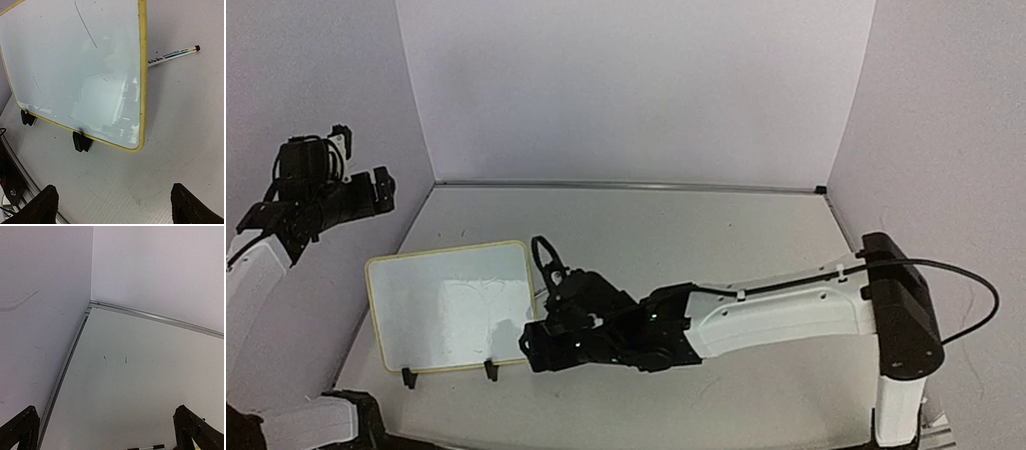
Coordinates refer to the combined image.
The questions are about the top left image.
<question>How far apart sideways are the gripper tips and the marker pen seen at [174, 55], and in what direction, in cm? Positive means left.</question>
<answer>-9.9</answer>
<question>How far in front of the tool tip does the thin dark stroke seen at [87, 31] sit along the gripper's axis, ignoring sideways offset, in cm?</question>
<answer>10.7</answer>
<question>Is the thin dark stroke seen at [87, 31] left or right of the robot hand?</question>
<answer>left</answer>
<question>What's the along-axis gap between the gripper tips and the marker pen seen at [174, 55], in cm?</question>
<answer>20.2</answer>
